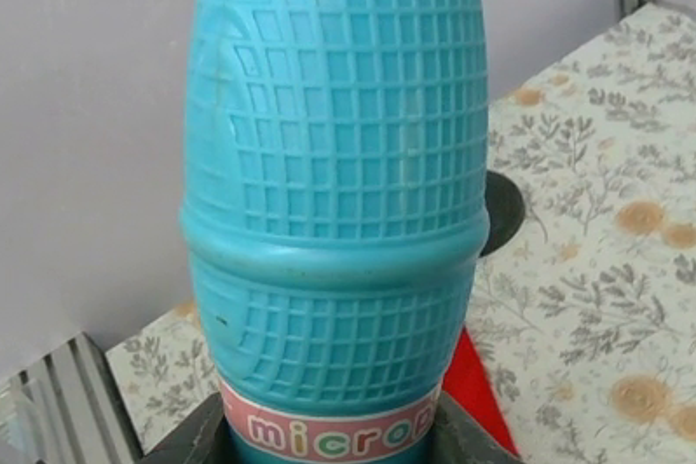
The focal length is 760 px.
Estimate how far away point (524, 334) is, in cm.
59.7
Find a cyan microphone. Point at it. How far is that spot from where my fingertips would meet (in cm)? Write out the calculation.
Where the fingertips would meet: at (329, 408), depth: about 14.9 cm
Cyan microphone: at (334, 204), depth: about 9.3 cm
Ahead = object depth - fingertip depth = 9.3 - 14.9 = -5.6 cm
Right of the fingertips: about 0.1 cm
Down from the fingertips: about -3.2 cm
Straight-line distance = sqrt(ahead^2 + right^2 + down^2) = sqrt((-5.6)^2 + 0.1^2 + (-3.2)^2) = 6.5 cm
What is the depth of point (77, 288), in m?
0.76
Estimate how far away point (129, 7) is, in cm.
63.9
